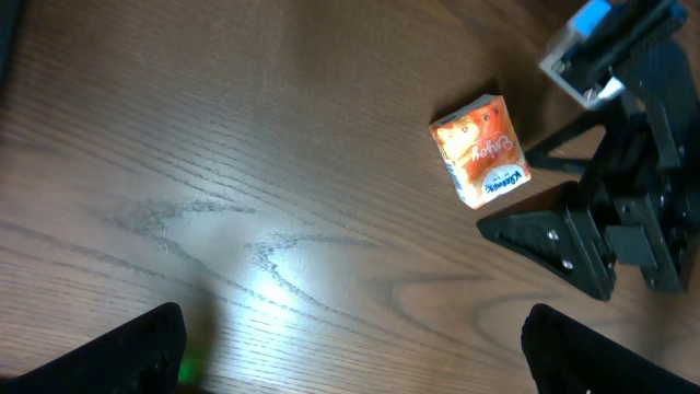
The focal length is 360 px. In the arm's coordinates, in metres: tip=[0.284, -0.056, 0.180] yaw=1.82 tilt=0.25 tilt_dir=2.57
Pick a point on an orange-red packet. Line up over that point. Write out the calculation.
Orange-red packet: pixel (475, 136)
Spot straight below the gripper: (305, 172)
Gap right in the picture ≈ 0.123 m
Gap up in the picture ≈ 0.032 m
Picture right, in the arm's axes = (cos(yaw), sin(yaw)) = (cos(1.82), sin(1.82)) = (-0.247, 0.969)
Picture up, in the arm's axes = (-sin(yaw), cos(yaw)) = (-0.969, -0.247)
Move = gap right · picture right + gap up · picture up = 0.123 · (-0.247, 0.969) + 0.032 · (-0.969, -0.247) = (-0.061, 0.111) m
New position = tip + move = (0.284, -0.056) + (-0.061, 0.111) = (0.223, 0.055) m
Distance to move = √((-0.061)² + 0.111²) = 0.127 m
Already lined up (within 0.02 m)? 0.127 ≥ 0.02, so no
